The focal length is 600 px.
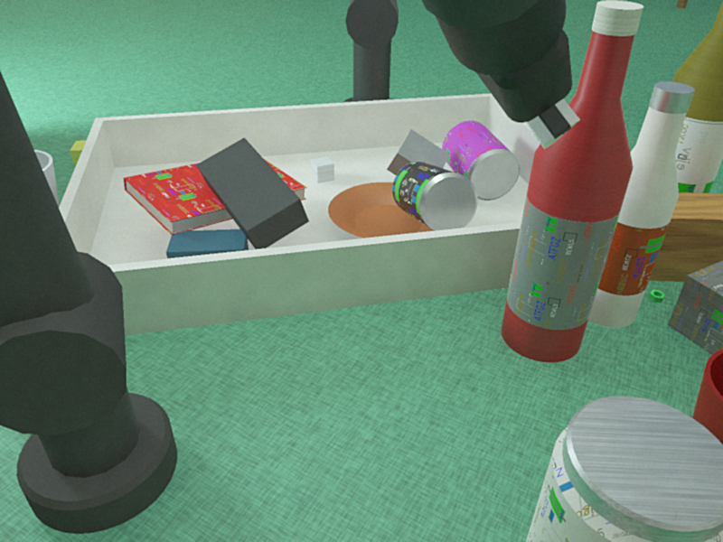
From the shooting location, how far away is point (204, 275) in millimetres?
557

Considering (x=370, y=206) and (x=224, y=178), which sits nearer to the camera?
(x=224, y=178)

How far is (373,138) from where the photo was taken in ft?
3.075

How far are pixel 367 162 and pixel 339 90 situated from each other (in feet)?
1.134

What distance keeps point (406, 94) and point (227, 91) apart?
352 mm

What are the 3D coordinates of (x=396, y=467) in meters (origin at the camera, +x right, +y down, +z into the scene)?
(0.027, 0.150, 0.456)

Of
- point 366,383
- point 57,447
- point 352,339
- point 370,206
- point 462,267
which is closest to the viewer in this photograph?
point 57,447

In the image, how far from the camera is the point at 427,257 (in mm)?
601

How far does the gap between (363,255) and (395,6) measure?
0.501 m

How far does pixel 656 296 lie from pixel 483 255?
189mm

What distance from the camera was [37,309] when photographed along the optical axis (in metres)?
0.325

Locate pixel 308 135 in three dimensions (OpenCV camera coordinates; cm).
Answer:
(-8.1, -20.7, 91.2)

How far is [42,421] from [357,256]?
31.3 cm

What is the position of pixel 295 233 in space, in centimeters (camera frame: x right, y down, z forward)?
(-8.0, -4.6, 73.0)

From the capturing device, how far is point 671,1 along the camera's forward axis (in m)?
1.973

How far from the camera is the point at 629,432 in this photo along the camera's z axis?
0.311 m

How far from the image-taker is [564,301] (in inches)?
20.11

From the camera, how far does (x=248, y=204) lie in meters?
0.604

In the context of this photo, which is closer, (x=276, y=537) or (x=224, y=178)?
(x=276, y=537)

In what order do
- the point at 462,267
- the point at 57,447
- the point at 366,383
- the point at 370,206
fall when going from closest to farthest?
the point at 57,447, the point at 366,383, the point at 462,267, the point at 370,206

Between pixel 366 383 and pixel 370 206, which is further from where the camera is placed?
pixel 370 206

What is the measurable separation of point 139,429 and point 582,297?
1.221ft

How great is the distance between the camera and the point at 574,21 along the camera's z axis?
1.715 metres
